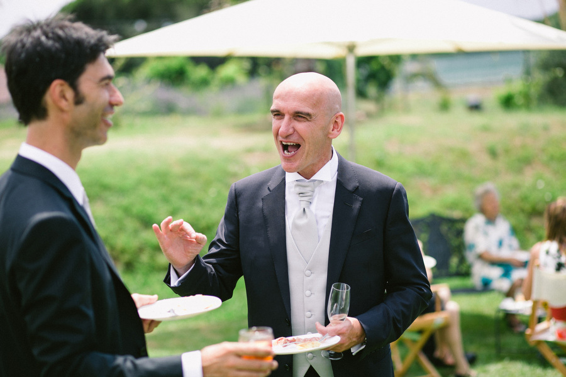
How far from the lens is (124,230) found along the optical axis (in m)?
9.40

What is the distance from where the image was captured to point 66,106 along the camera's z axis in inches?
62.6

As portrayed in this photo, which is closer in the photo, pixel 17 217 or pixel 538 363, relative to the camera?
pixel 17 217

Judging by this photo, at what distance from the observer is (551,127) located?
13.0 metres

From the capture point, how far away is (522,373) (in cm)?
541

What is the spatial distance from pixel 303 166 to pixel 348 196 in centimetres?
26

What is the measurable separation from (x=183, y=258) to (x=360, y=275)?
816mm

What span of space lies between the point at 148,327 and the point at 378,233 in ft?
3.67

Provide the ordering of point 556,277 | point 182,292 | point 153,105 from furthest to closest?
point 153,105, point 556,277, point 182,292

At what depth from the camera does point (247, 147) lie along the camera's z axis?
39.2ft

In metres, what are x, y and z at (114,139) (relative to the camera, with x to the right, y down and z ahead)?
(-4.14, -1.21, 13.16)

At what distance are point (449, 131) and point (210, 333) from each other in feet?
29.0

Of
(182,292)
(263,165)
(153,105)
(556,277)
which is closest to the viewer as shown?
(182,292)

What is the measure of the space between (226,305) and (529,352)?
407 centimetres

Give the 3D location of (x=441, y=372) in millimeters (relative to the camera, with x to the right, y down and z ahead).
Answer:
(1670, 1949, 5668)

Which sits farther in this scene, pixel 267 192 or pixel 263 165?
pixel 263 165

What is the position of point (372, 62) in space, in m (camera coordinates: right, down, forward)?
(2.64, -3.72, 15.82)

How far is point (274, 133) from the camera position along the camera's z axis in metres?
2.58

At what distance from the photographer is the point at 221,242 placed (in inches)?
107

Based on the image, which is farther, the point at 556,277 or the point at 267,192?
the point at 556,277

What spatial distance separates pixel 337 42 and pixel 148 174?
23.3 ft

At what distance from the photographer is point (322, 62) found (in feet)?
51.3

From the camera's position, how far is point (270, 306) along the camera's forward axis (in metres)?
2.54
